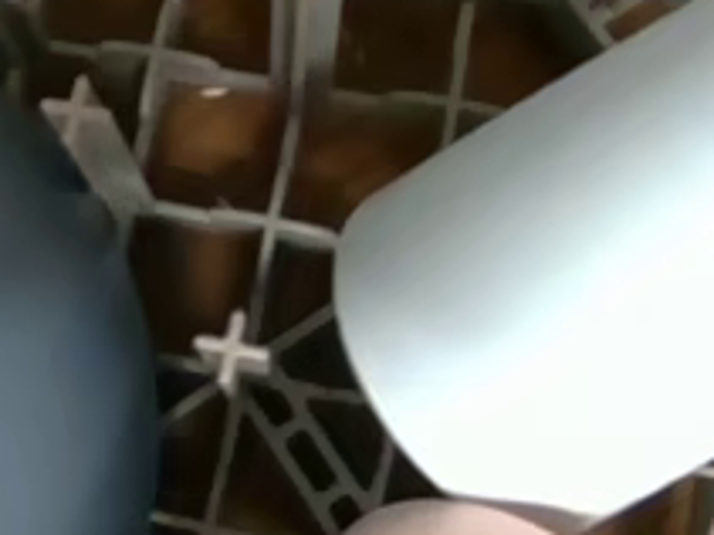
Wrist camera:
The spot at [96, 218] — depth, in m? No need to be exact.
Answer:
0.23 m.
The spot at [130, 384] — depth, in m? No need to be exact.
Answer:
0.22 m.
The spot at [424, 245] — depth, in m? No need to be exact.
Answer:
0.20 m.
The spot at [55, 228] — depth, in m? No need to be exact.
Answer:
0.21 m.
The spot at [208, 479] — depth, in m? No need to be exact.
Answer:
0.27 m.
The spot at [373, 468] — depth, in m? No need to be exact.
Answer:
0.28 m.
